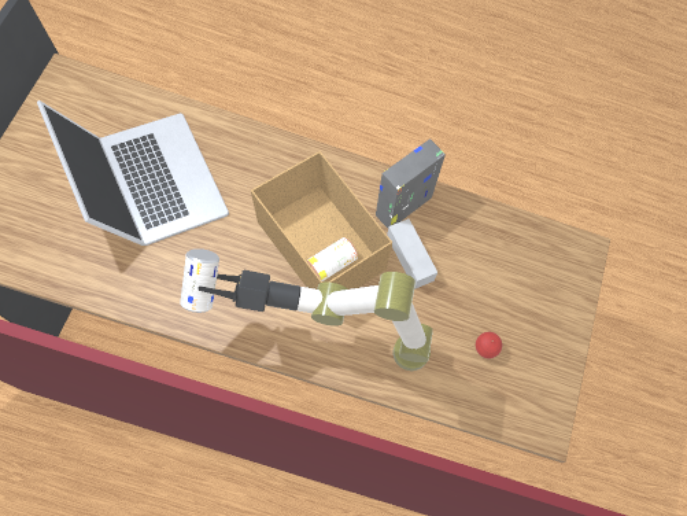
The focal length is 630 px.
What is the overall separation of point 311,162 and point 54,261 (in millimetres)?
678

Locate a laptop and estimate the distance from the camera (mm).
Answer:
(137, 177), 1740 mm

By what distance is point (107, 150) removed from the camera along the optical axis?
176.9cm

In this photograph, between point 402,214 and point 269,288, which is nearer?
point 269,288

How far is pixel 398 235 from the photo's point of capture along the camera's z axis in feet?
5.389

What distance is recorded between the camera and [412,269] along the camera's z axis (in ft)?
5.265

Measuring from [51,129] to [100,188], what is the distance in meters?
0.159

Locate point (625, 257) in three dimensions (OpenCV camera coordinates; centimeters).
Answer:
(119.9, -0.7, 254.1)

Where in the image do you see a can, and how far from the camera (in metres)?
(196,277), 1.342 metres

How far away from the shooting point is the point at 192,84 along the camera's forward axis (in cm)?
280.2

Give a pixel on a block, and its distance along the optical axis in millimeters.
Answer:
[412,253], 1623 millimeters

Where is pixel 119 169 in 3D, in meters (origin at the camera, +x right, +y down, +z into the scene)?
(-0.571, -0.224, 1.747)

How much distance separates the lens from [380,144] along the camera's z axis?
2.719 metres

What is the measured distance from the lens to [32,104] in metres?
1.830

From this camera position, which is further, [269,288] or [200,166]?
[200,166]

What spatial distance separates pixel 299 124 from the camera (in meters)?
2.744

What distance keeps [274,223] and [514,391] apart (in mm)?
730

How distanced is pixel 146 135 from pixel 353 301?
83.7 cm

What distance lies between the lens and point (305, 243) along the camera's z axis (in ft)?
5.538

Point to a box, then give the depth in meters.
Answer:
(409, 183), 1.534 meters
